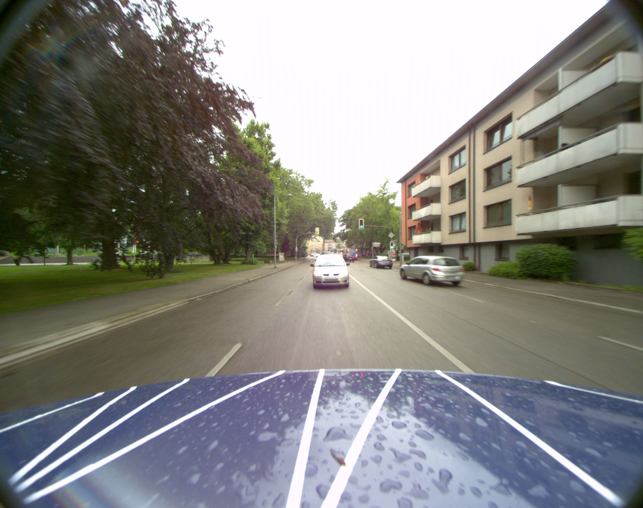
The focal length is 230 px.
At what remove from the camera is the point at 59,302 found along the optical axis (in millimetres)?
7307

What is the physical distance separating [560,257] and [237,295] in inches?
594

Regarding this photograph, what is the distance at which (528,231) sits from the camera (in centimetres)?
1228

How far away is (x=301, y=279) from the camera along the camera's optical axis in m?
15.4

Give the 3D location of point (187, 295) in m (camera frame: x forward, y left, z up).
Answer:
(9.30, 5.59, -1.60)

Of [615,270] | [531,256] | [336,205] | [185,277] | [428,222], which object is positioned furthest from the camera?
[336,205]

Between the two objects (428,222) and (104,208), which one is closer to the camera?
(104,208)

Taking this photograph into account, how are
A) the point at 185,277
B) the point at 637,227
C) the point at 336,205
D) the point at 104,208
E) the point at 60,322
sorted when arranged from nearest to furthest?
the point at 60,322, the point at 104,208, the point at 637,227, the point at 185,277, the point at 336,205

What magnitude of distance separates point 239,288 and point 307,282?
3.90 meters

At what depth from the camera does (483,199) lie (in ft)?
55.1

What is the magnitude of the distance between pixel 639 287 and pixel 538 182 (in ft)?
19.7

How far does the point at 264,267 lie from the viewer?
27933 mm

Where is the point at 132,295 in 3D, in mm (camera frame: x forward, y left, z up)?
(9037, 7632, -1547)

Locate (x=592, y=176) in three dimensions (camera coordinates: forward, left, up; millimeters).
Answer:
(10927, -13055, 3864)

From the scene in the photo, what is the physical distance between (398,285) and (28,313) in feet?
42.8

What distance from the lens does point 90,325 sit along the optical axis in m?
5.19

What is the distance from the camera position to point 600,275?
33.8ft

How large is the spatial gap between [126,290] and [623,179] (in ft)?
73.4

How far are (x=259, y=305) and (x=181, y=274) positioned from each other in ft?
42.1

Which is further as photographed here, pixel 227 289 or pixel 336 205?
pixel 336 205

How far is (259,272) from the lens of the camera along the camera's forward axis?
20.5 m

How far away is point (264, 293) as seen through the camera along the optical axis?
1000 centimetres

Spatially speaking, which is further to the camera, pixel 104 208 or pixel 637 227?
pixel 637 227
